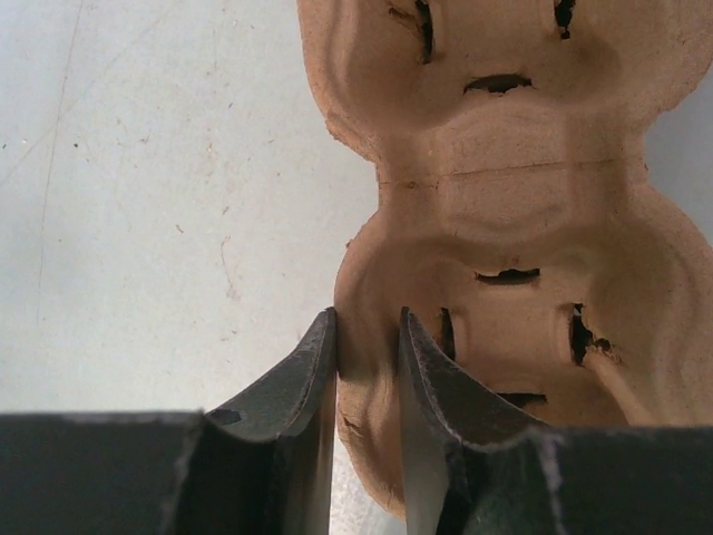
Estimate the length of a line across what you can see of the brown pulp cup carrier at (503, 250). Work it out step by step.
Actual size ≈ 9.4 cm
Opposite edges: (344, 258), (707, 242)
Apparent size = sqrt((707 - 344)^2 + (258 - 242)^2) = 363 px
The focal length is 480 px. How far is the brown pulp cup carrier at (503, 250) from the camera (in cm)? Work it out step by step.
Depth = focal length * actual size / apparent size = 480 * 9.4 / 363 = 12.4 cm
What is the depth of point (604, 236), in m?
0.13
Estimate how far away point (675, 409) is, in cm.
12.3
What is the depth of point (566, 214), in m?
0.13
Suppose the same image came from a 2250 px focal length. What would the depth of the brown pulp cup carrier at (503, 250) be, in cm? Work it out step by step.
Depth = focal length * actual size / apparent size = 2250 * 9.4 / 363 = 58.3 cm
